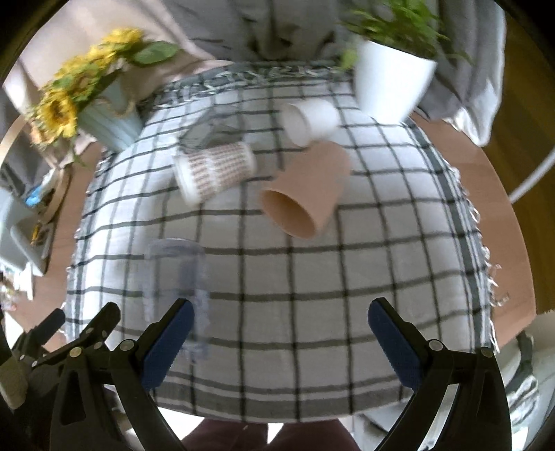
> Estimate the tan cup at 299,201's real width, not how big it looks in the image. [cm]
approximately 6.4 centimeters
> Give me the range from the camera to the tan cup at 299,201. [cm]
approximately 18.4 centimeters
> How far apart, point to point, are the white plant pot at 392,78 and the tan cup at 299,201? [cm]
approximately 26.2 centimeters
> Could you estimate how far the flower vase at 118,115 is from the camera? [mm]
approximately 273 millimeters
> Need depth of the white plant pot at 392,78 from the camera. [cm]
approximately 22.2 centimeters
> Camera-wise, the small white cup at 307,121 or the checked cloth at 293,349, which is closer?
the checked cloth
